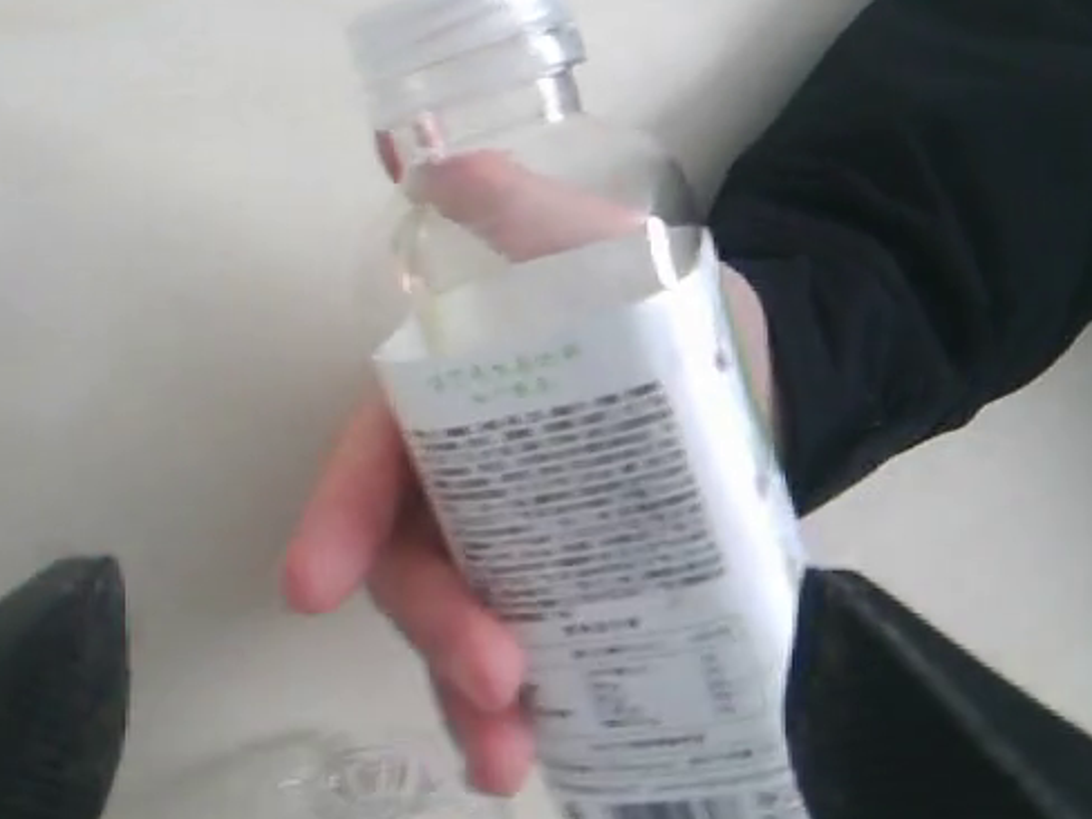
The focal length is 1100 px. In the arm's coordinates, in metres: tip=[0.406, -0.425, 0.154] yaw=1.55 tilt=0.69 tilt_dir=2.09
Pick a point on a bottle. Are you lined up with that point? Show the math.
Bottle: at (562, 374)
Spot straight below the gripper: (33, 461)
Error right in the image ≈ 0.038 m
Error up in the image ≈ 0.027 m
Image right, in the arm's axes = (cos(yaw), sin(yaw)) = (cos(1.55), sin(1.55)) = (0.021, 1.000)
Image up, in the arm's axes = (-sin(yaw), cos(yaw)) = (-1.000, 0.021)
Move = error right × image right + error up × image up = 0.038 × (0.021, 1.000) + 0.027 × (-1.000, 0.021) = (-0.026, 0.039) m
Target = tip + move = (0.406, -0.425) + (-0.026, 0.039) = (0.380, -0.386) m
Length of the move = √((-0.026)² + 0.039²) = 0.047 m
Lined up (within 0.02 m)? 0.047 ≥ 0.02, so no
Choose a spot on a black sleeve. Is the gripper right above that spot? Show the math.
Black sleeve: at (961, 191)
Spot straight below the gripper: (33, 461)
Error right in the image ≈ 0.242 m
Error up in the image ≈ 0.074 m
Image right, in the arm's axes = (cos(yaw), sin(yaw)) = (cos(1.55), sin(1.55)) = (0.021, 1.000)
Image up, in the arm's axes = (-sin(yaw), cos(yaw)) = (-1.000, 0.021)
Move = error right × image right + error up × image up = 0.242 × (0.021, 1.000) + 0.074 × (-1.000, 0.021) = (-0.069, 0.244) m
Target = tip + move = (0.406, -0.425) + (-0.069, 0.244) = (0.337, -0.181) m
Length of the move = √((-0.069)² + 0.244²) = 0.254 m
Lined up (within 0.02 m)? 0.254 ≥ 0.02, so no
